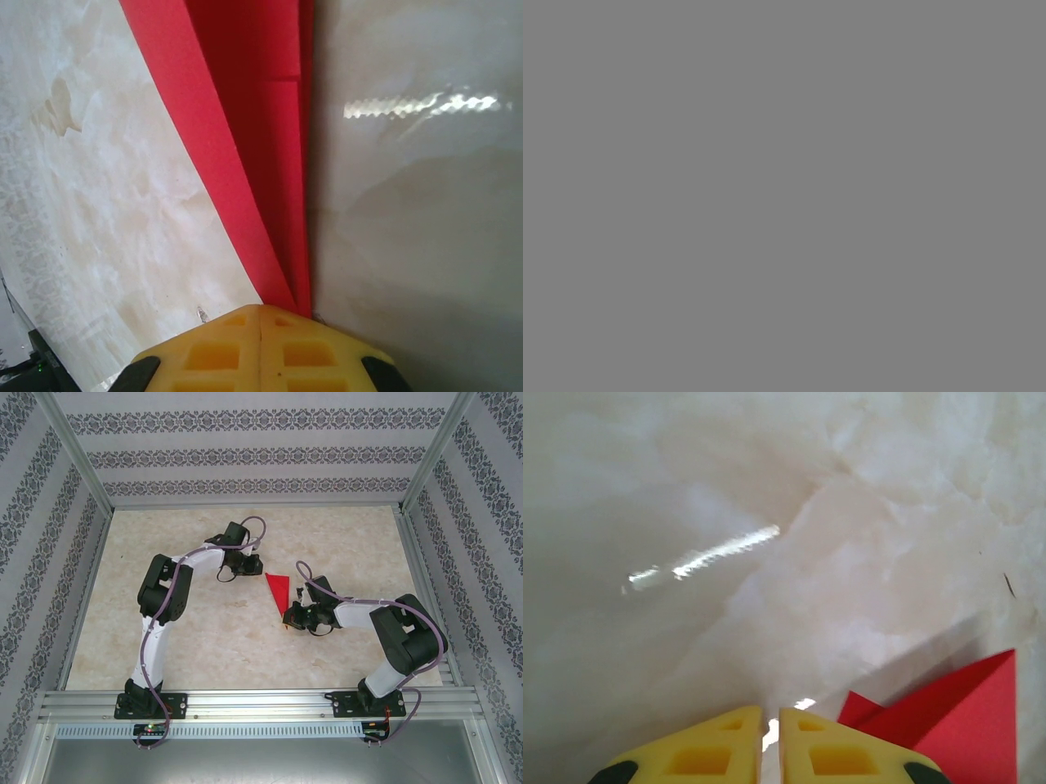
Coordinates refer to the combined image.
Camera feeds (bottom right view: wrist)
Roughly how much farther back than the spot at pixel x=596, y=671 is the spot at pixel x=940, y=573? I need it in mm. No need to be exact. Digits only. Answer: 59
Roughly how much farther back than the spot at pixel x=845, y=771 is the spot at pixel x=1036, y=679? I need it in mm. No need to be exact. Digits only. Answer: 106
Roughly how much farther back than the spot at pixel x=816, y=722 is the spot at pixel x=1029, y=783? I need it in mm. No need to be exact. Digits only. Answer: 101
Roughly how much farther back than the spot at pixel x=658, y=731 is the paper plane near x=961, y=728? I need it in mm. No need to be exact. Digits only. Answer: 34
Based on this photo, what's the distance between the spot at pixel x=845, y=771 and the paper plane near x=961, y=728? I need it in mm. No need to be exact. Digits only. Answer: 60
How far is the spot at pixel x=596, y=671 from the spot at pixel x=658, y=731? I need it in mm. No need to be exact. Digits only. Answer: 20
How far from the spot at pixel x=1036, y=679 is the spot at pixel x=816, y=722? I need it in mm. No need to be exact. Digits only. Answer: 151
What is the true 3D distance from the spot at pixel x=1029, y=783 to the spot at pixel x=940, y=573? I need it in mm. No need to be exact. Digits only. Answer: 130
